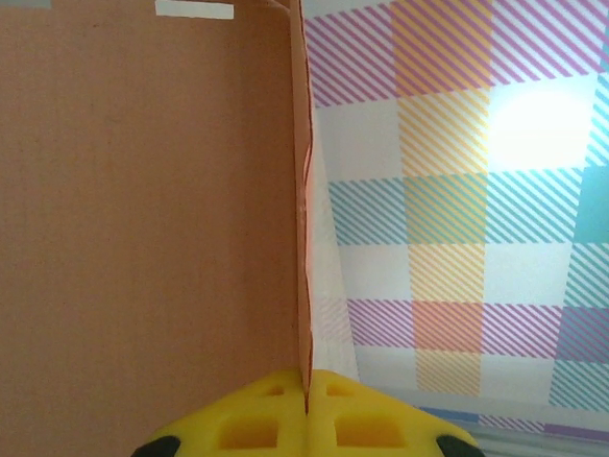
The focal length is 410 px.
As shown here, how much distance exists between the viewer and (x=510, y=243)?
1.530 ft

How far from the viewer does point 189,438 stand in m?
0.063

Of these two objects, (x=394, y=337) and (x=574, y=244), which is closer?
(x=574, y=244)

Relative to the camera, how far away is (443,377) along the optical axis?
596 mm

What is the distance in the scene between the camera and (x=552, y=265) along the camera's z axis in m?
0.465

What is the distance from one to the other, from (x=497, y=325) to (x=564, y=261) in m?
0.118

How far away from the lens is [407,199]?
47.5 centimetres

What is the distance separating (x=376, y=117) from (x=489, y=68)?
0.114 m

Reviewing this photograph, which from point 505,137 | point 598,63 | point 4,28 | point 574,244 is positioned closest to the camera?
point 4,28

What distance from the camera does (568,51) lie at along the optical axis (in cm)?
36.4

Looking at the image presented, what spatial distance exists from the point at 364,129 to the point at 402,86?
0.059m

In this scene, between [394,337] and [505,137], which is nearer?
[505,137]

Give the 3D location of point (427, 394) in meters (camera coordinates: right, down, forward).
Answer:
(0.188, 0.255, 0.623)

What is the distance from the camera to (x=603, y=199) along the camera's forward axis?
0.414 metres

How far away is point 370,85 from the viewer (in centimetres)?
42.4

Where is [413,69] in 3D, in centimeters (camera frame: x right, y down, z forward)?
(10.7, -15.6, 40.6)

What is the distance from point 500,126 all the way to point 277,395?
40.9 centimetres
